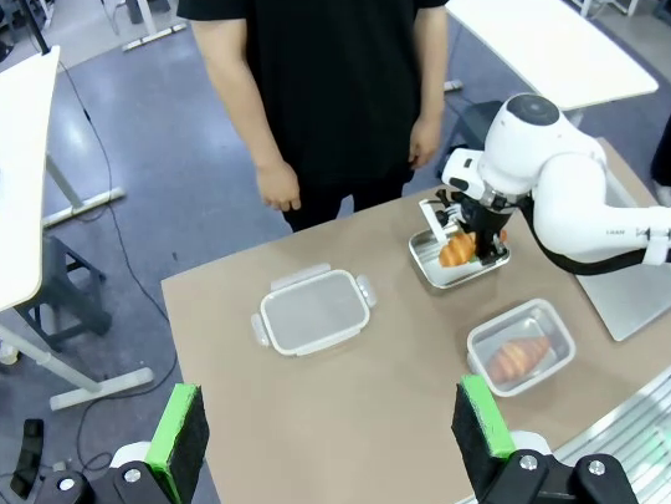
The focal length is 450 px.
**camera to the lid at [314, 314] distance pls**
0.83 metres, roughly.

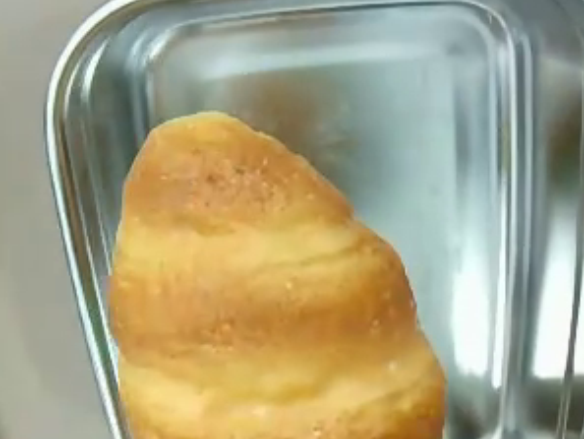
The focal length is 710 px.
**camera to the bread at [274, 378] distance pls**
0.09 metres, roughly.

